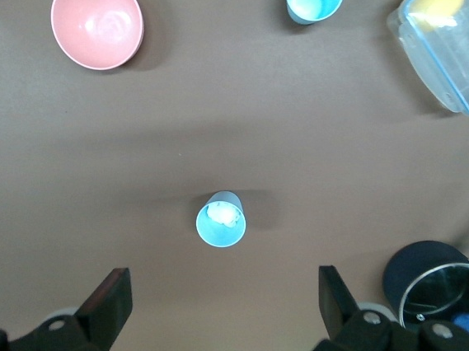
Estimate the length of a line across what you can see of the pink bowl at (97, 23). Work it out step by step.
Real span ≈ 13.3 cm
Edges: (56, 40), (136, 0)
Span in the image = sqrt((136 - 56)^2 + (40 - 0)^2) = 89 px
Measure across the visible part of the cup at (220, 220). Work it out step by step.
Real span ≈ 9.0 cm
Edges: (220, 191), (220, 246)
Span in the image = 246 - 191 = 55 px
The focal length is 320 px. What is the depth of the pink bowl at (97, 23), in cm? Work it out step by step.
Distance = focal length * real span / span in the image = 320 * 13.3 / 89 = 47.8 cm
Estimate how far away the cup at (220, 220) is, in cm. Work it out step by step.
Distance = focal length * real span / span in the image = 320 * 9.0 / 55 = 52.4 cm
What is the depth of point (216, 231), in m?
0.530
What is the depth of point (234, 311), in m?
0.611
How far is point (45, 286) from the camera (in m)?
0.611
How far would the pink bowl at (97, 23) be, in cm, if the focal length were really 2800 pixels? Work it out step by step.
Distance = focal length * real span / span in the image = 2800 * 13.3 / 89 = 418.4 cm
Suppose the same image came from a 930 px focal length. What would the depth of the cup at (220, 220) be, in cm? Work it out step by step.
Distance = focal length * real span / span in the image = 930 * 9.0 / 55 = 152.2 cm
